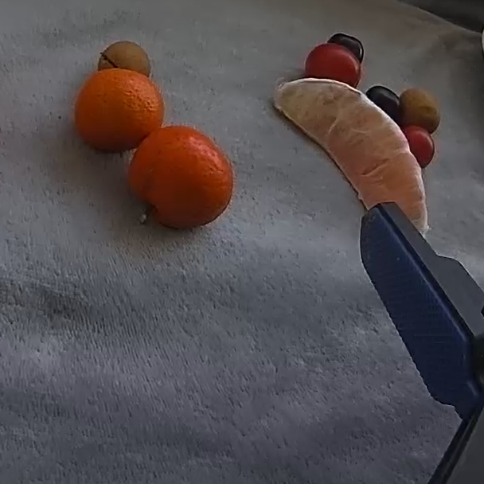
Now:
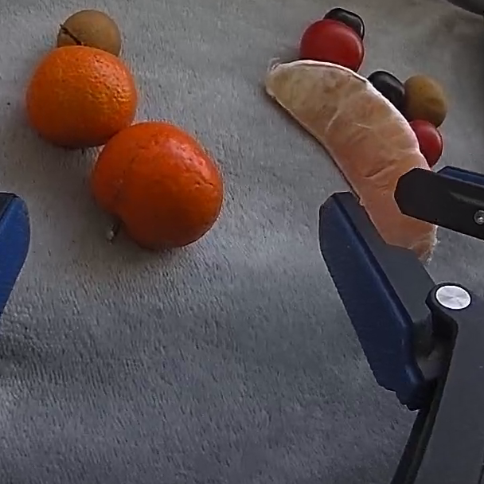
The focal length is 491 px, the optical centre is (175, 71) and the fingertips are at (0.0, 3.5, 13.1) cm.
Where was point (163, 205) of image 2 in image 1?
[183, 186]
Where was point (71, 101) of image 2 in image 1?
[110, 110]
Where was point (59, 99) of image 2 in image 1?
[100, 109]
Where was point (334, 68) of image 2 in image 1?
[332, 84]
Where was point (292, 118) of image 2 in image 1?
[297, 127]
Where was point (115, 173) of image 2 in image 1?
[145, 164]
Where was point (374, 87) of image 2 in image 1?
[369, 98]
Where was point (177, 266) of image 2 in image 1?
[198, 242]
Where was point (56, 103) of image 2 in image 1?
[98, 112]
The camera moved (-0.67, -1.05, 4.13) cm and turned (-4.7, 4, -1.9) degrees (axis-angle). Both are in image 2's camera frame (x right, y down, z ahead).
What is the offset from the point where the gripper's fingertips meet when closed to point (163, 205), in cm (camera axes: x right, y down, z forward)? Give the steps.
Match in image 1: (183, 186)
Lens distortion: small
Corrected for the turn = (183, 186) rotated by (4.7, -4, 1.9) degrees = (146, 144)
Shift in y = 144 − 205 = -61 px
Pixels from centre = 144 − 71 = 73 px
Depth = (focal length × move down − pixels from centre × move ahead) ÷ shift = (491 × (-1.05) − 73 × 4.13) ÷ (-61) = (-515.55 − 301.49) ÷ (-61) = -817.04 ÷ (-61) = 13.4 cm
Right of the camera = (x − centre x) × depth ÷ focal length = (163 − 175) × 13.4 ÷ 491 = -0.3 cm
Down from the camera = (y − centre y) × depth ÷ focal length = (205 − 71) × 13.4 ÷ 491 = 3.7 cm
Offset = (right, down, depth) − fingertips = (-0.3, 3.7, 13.4) − (0.0, 3.5, 13.1) = (-0.3, 0.2, 0.3) cm
Would the fingertips close on that exact spot? yes
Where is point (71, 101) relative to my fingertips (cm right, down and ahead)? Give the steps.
Match in image 1: (110, 110)
Lens distortion: small
Corrected for the turn = (110, 110) rotated by (4.7, -4, 1.9) degrees = (74, 67)
Shift in y = 67 − 101 = -34 px
Pixels from centre = 67 − 71 = -4 px
Depth = (focal length × move down − pixels from centre × move ahead) ÷ shift = (491 × (-1.05) − (-4) × 4.13) ÷ (-34) = (-515.55 − (-16.52)) ÷ (-34) = -499.03 ÷ (-34) = 14.7 cm
Right of the camera = (x − centre x) × depth ÷ focal length = (71 − 175) × 14.7 ÷ 491 = -3.1 cm
Down from the camera = (y − centre y) × depth ÷ focal length = (101 − 71) × 14.7 ÷ 491 = 0.9 cm
Offset = (right, down, depth) − fingertips = (-3.1, 0.9, 14.7) − (0.0, 3.5, 13.1) = (-3.1, -2.6, 1.6) cm
Would the fingertips close on that exact spot? no
